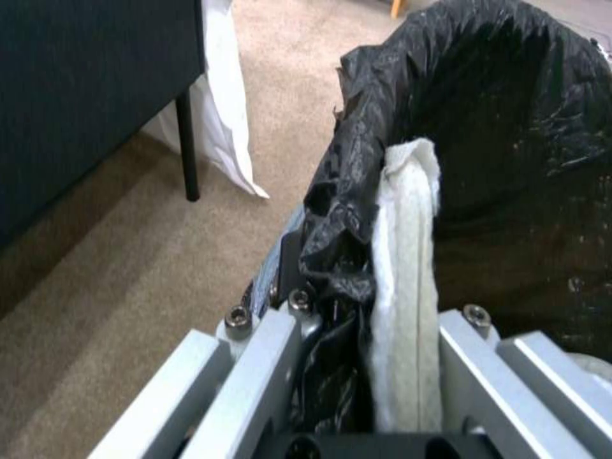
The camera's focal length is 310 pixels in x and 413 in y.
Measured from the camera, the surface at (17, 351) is 412 millimeters away.
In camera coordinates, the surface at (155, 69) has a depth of 412 millimeters.
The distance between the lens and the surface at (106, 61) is 342 millimeters.
